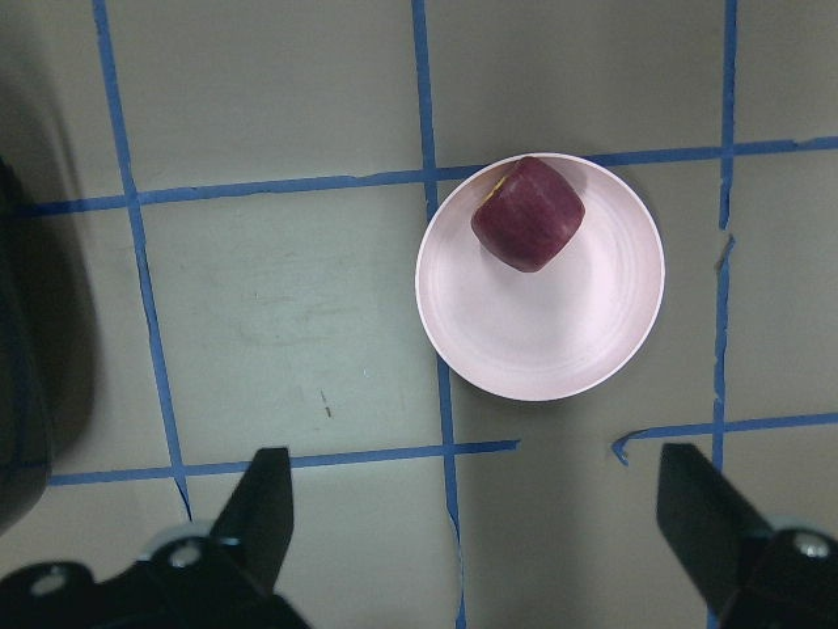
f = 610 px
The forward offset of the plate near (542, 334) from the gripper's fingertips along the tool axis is 34.8 centimeters.
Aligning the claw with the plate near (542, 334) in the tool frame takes 7.4 centimeters right and 5.2 centimeters down.
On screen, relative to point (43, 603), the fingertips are higher.
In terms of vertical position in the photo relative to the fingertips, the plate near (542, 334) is further up.
